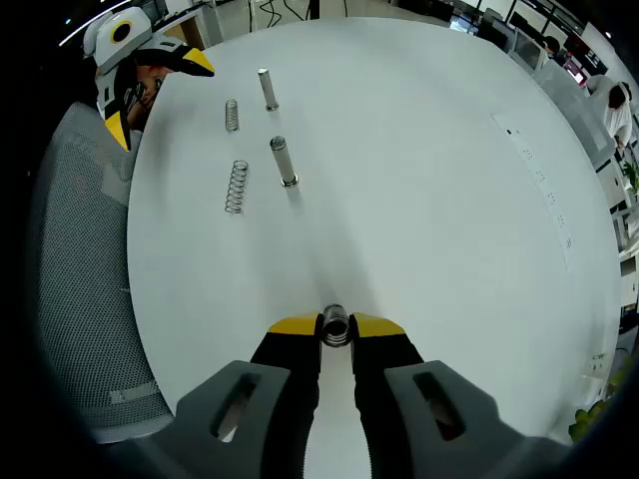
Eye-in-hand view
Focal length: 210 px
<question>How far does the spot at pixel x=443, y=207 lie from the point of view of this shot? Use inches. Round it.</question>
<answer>8</answer>
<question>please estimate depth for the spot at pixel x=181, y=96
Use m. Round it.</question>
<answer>0.27</answer>
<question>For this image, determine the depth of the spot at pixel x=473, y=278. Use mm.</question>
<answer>167</answer>
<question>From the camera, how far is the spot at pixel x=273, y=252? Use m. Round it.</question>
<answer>0.17</answer>
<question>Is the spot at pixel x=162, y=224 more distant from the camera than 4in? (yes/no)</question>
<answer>Yes</answer>
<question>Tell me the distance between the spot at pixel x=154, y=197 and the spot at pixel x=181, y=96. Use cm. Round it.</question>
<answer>24</answer>
